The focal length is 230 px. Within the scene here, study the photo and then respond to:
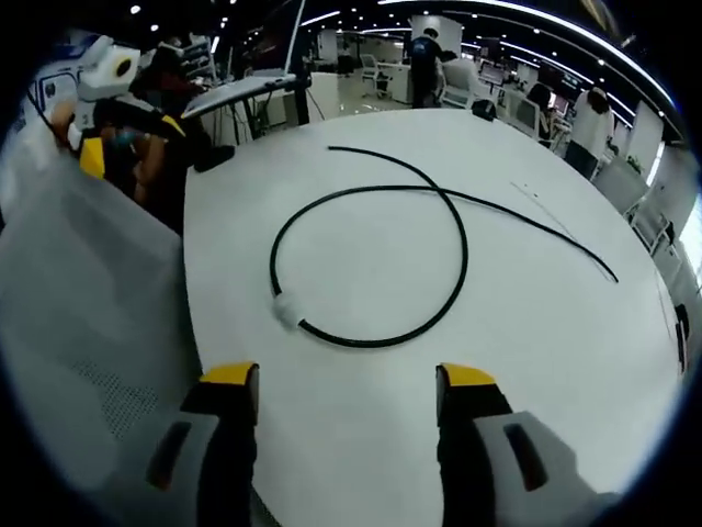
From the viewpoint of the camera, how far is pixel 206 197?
336mm

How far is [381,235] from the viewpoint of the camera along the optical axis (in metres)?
0.270

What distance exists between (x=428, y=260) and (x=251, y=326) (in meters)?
0.196

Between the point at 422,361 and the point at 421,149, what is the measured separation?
41.7 centimetres

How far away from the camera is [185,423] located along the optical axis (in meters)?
0.046

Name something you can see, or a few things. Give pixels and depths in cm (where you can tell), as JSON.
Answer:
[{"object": "gland", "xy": [285, 309], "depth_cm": 19.4}, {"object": "cable", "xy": [464, 249]}]

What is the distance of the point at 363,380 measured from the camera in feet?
0.561

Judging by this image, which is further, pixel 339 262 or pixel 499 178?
pixel 499 178

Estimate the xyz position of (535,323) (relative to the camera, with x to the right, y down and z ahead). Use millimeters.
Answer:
(207, 65, 191)

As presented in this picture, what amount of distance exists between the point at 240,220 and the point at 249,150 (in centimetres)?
25.6

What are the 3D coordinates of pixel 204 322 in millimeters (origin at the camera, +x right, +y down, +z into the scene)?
(-151, 59, 198)

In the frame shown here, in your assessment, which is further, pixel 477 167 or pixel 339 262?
pixel 477 167

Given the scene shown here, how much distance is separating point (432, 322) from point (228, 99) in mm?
530

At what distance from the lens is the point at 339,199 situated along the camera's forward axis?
31.3 centimetres

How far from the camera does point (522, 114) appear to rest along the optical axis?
4.578 feet

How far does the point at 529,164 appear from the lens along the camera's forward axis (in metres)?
0.450

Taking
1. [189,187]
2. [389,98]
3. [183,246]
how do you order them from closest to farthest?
[183,246] < [189,187] < [389,98]

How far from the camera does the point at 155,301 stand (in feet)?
0.623
